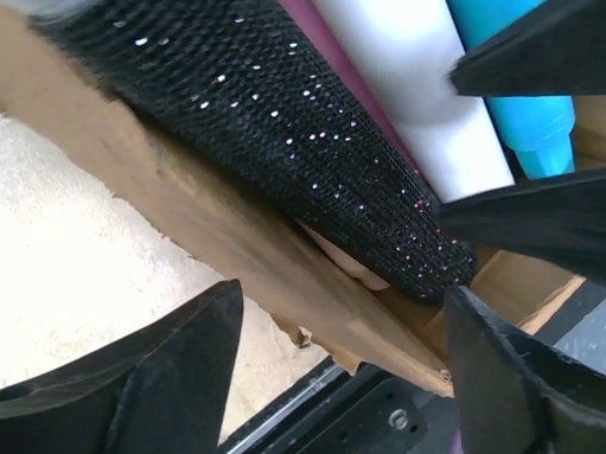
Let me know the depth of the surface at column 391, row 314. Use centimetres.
21.5 cm.
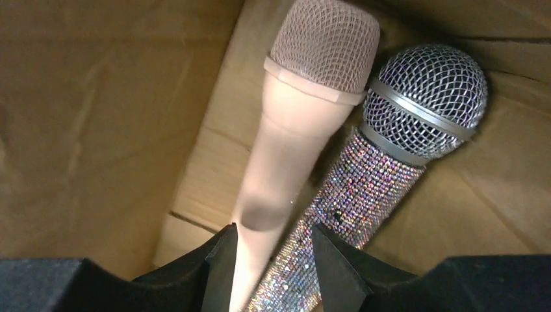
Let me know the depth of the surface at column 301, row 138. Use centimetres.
12.9 cm.
